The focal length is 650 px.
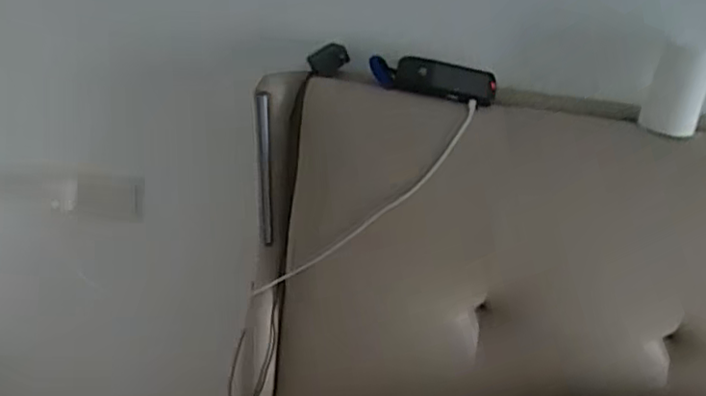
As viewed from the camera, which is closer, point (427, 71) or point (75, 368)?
point (427, 71)

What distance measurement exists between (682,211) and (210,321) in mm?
953

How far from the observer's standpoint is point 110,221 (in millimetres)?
1162

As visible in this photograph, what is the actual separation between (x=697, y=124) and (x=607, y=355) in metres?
0.376

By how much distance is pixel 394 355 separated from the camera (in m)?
1.007

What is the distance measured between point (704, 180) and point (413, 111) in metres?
0.446

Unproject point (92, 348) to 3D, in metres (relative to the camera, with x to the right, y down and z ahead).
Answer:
(-0.556, 0.322, 1.391)

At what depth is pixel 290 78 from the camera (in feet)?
3.251

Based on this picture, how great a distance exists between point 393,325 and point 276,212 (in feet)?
1.131

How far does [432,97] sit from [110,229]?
63.3 centimetres

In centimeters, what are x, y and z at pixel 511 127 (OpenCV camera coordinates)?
(23.9, -10.7, 97.8)

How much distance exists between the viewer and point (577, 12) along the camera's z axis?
120.9 cm

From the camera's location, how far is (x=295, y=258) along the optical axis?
117.7 centimetres

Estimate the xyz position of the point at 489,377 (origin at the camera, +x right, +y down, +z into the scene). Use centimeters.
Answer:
(21.4, 28.1, 102.3)

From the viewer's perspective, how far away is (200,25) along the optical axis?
2.836 feet

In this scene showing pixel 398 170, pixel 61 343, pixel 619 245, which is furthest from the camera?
pixel 61 343

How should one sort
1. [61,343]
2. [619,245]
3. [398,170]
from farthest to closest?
[61,343], [398,170], [619,245]

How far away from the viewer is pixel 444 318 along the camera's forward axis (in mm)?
973

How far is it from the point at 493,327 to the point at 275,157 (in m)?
0.465

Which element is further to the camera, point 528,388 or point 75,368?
point 75,368

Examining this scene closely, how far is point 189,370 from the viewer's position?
1377 mm

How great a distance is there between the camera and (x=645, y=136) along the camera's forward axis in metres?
0.977
